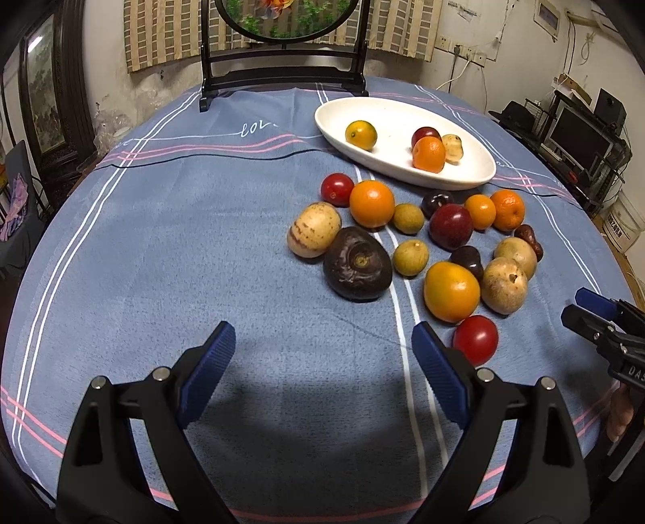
[INFO] pixel [520, 244] observed depth: 0.169 metres
[INFO] pixel [528, 332] camera distance: 0.144 metres
[INFO] d_depth(the pale speckled fruit located at [452, 148], the big dark purple fruit located at [357, 264]): 0.120 metres
[INFO] the yellow-green citrus located at [360, 134] distance from viewpoint: 0.253 metres
[INFO] farther of the yellow-orange fruit located at [451, 290] and the blue striped tablecloth located at [161, 250]: the blue striped tablecloth
